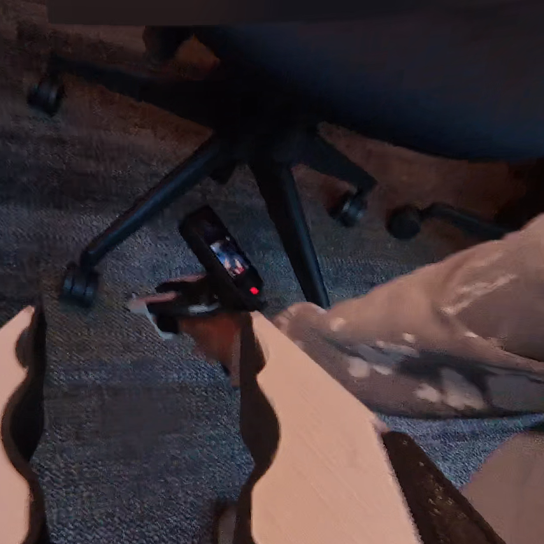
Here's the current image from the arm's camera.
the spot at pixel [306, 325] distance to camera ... 48.9 cm
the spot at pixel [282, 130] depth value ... 76.4 cm
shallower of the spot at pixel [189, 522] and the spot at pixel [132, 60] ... The spot at pixel [189, 522]
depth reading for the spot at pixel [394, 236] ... 124.0 cm
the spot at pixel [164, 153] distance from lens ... 101.5 cm
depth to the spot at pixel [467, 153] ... 63.2 cm
